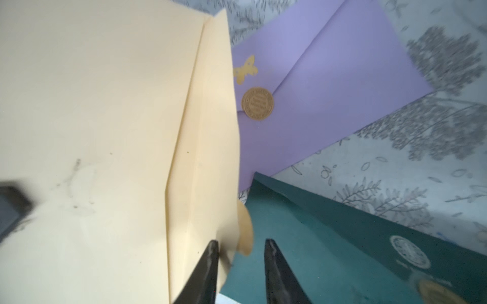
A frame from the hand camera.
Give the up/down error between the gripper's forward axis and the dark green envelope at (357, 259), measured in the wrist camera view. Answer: Move 1.6 inches down.
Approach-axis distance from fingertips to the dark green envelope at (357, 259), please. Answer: Still 0.9 inches.
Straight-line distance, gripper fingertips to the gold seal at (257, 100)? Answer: Around 4.2 inches to the gold seal at (257, 100).
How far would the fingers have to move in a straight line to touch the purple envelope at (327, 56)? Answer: 5.8 inches, roughly.
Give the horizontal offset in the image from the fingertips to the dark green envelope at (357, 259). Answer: 3.5 inches right, more or less.
